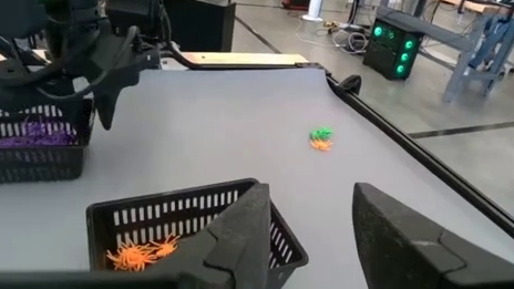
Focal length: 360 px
[request] How far to the side of the end effector does the black basket located at <141, 219> lie? I need it in centimetres. Digits only. Count right as positive.
[reply] -13.1
[request] In the approach direction, what's the distance between the fingertips and the black basket located at <141, 219>? I need it in centimetres. Digits only.
[reply] 17.4
[request] State the up/down offset of the black basket located at <141, 219> from the gripper's pointing line in the gripper frame. I need it in centimetres. Digits only. Count up as positive.
[reply] -11.9
